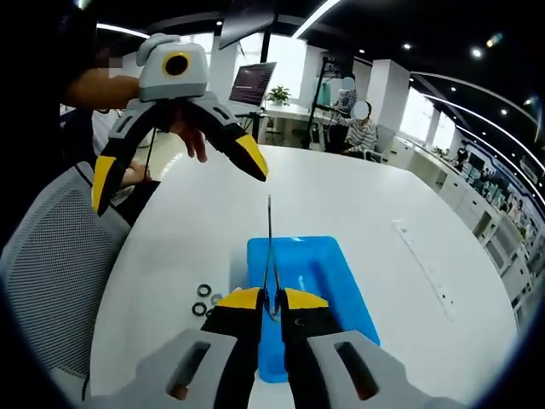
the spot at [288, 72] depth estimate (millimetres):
3213
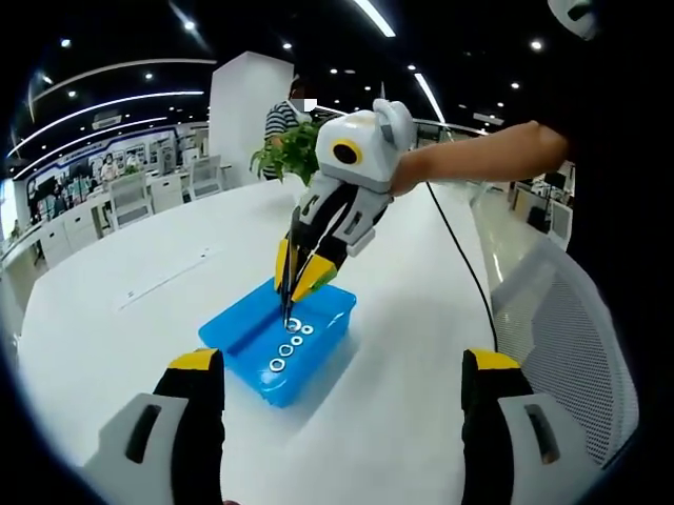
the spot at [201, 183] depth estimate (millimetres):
2244
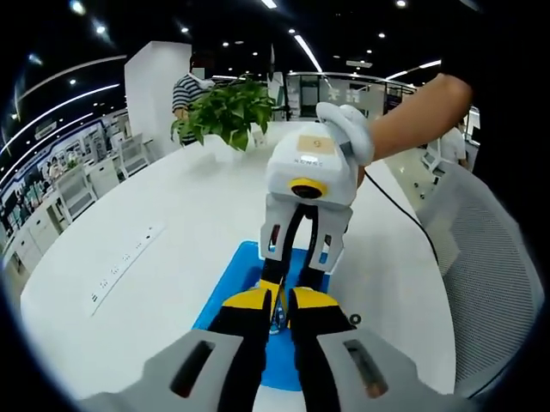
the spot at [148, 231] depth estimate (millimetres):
349
